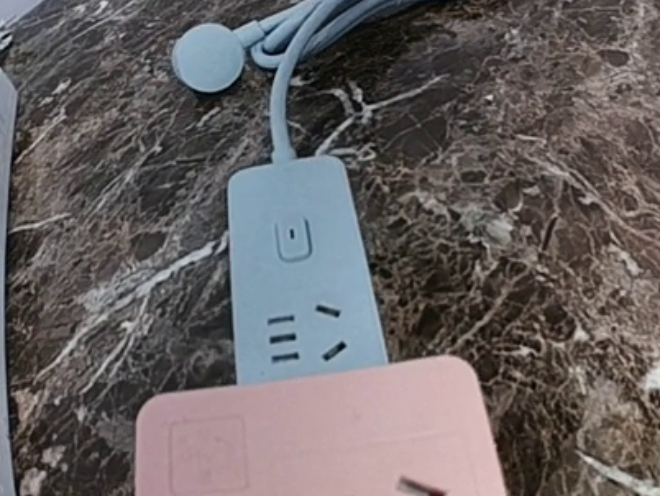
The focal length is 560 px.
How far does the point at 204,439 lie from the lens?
8.7cm

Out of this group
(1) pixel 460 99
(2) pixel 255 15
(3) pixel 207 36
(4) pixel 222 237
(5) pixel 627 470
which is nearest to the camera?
(5) pixel 627 470

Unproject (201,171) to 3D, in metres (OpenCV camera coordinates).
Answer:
(-0.060, -0.036, 0.256)

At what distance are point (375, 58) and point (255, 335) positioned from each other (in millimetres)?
177

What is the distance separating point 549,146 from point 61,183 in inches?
9.41

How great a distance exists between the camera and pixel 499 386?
0.17m

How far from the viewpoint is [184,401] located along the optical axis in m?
0.09

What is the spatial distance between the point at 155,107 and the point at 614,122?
0.23 meters

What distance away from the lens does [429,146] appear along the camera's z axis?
0.24 m

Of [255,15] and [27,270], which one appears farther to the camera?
[255,15]

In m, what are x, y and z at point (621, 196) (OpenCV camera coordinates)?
(0.117, -0.022, 0.206)

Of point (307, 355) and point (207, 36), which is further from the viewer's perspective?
point (207, 36)

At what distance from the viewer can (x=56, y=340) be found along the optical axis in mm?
214

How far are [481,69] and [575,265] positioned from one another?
120 mm

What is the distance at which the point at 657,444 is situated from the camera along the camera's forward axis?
150 mm

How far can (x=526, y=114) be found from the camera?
0.793 ft

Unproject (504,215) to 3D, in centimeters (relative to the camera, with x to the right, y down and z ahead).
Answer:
(6.8, -1.3, 21.1)

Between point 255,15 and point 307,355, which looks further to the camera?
point 255,15

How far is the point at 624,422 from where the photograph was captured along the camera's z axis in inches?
6.16

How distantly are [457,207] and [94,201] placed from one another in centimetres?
17.0

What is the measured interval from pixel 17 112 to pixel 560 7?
34.6 cm

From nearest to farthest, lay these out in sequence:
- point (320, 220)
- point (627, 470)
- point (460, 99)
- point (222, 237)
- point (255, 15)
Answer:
point (627, 470) → point (320, 220) → point (222, 237) → point (460, 99) → point (255, 15)

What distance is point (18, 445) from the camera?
188 millimetres
